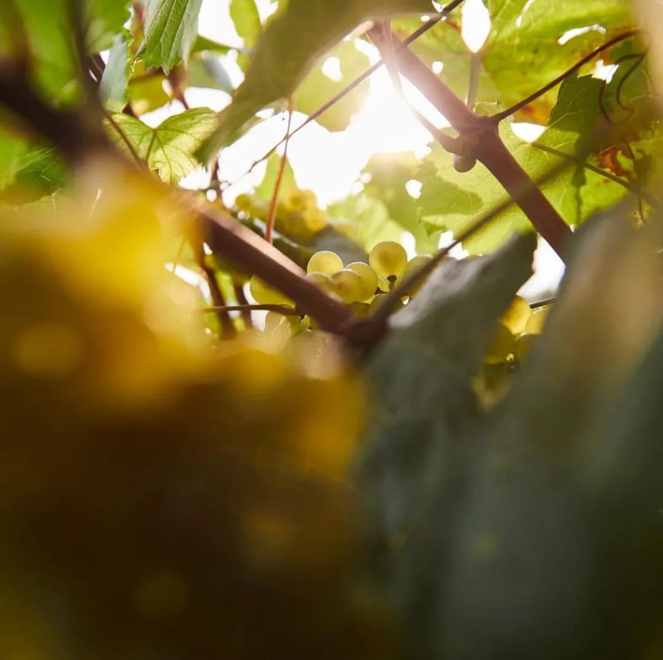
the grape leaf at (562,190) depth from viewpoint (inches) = 17.4
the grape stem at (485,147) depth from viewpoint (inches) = 14.2
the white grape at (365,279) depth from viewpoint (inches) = 13.9
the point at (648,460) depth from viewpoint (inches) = 8.1
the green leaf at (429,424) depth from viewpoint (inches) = 8.9
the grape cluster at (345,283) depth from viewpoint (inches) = 13.3
